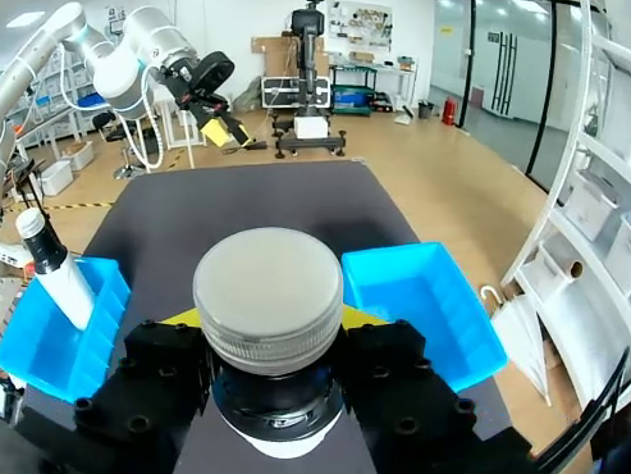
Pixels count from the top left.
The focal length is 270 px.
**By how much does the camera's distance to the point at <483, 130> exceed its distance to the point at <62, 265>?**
around 306.8 cm

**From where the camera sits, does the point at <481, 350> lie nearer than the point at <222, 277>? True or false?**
false

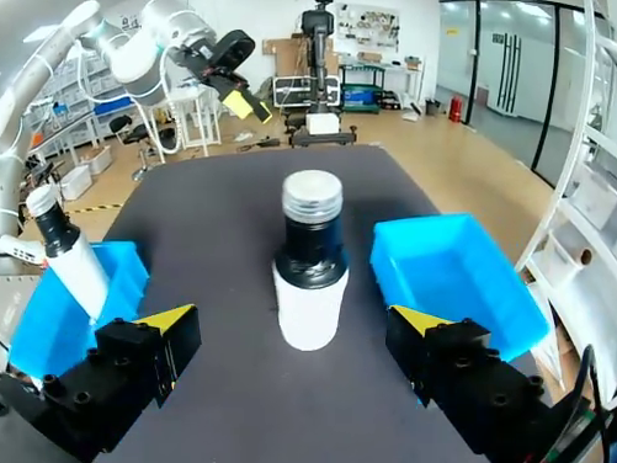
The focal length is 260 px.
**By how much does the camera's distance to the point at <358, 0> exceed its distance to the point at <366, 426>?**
around 270.4 cm

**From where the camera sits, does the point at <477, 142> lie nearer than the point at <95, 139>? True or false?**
false

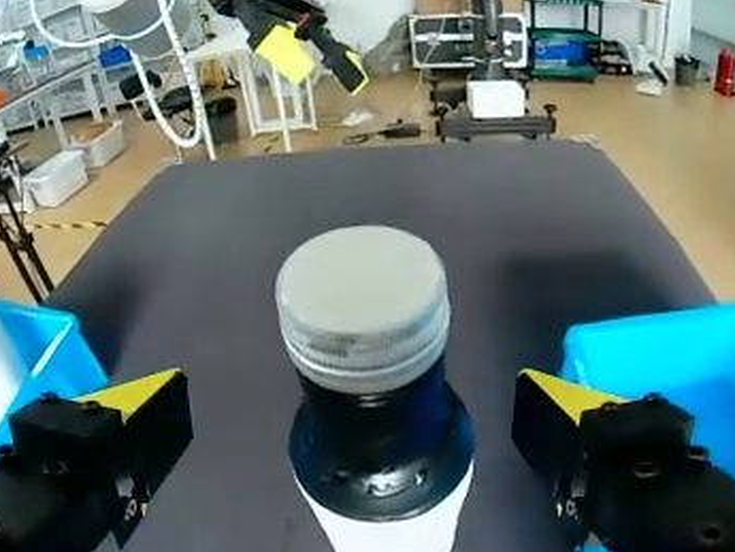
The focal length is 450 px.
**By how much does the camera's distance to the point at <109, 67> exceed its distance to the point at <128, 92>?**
around 143.5 cm

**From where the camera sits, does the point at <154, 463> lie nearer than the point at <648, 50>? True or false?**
true

